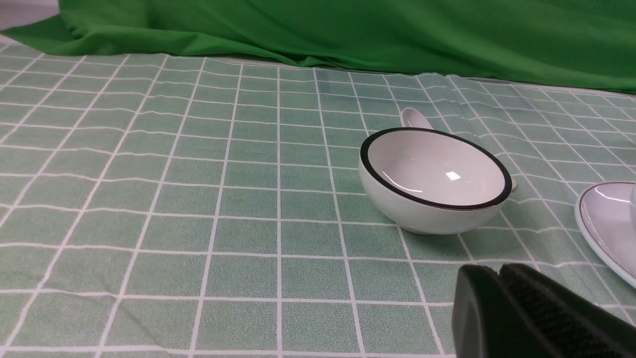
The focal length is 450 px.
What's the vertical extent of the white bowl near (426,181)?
It stands 2.1 inches high.
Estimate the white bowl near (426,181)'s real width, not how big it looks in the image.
I'd estimate 4.4 inches.
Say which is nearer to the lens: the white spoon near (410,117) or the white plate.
the white plate
